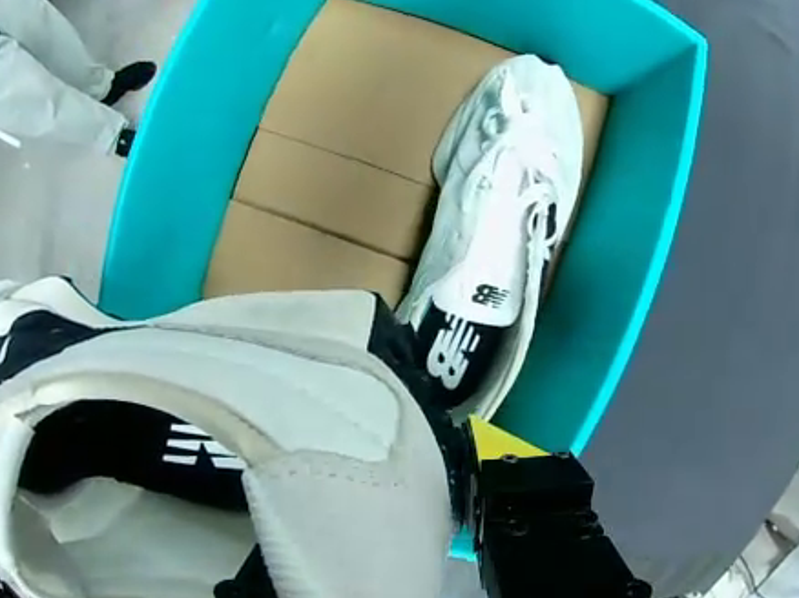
> Starting from the centre of the picture, which direction leads away from the white shoe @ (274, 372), right or left? Return JSON.
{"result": "right"}
> Explaining to a person looking back at the camera: is the white shoe on their right or left relative to the sneaker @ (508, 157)? Return JSON.
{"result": "right"}
> If a depth map placed the sneaker at the distance where the white shoe really is, would the mapped distance for the sneaker be too high or too low? Return JSON.
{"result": "too low"}
> For which would a laser rangefinder at the camera measure a longer light flight time: the sneaker or the white shoe? Return JSON.
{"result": "the sneaker"}
